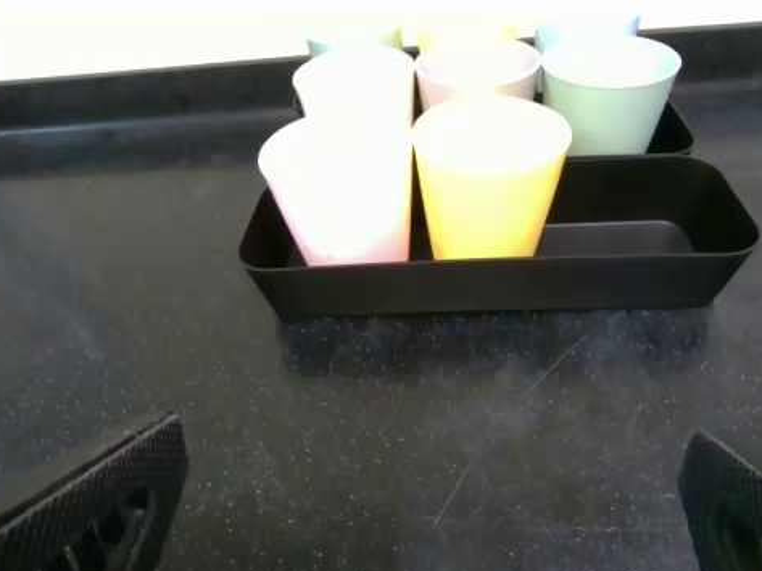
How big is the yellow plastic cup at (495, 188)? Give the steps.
True size ~ 8.6 cm
Edge pixels: (491, 95), (498, 256)
Apparent size = sqrt((498 - 491)**2 + (256 - 95)**2) = 161 px
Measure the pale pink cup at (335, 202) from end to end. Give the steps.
True size ~ 7.3 cm
Edge pixels: (335, 123), (335, 263)
Apparent size = 263 - 123 = 140 px
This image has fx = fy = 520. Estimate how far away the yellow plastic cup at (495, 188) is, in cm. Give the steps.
Distance from the camera = focal length * true size / apparent size = 520 * 8.6 / 161 = 27.8 cm
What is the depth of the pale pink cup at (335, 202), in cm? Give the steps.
Distance from the camera = focal length * true size / apparent size = 520 * 7.3 / 140 = 27.1 cm
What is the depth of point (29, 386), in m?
0.28
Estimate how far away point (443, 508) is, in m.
0.21
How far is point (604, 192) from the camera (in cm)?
31.4
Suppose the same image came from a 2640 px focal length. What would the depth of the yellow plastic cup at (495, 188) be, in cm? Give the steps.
Distance from the camera = focal length * true size / apparent size = 2640 * 8.6 / 161 = 141.0 cm
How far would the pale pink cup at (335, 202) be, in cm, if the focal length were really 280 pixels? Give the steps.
Distance from the camera = focal length * true size / apparent size = 280 * 7.3 / 140 = 14.6 cm
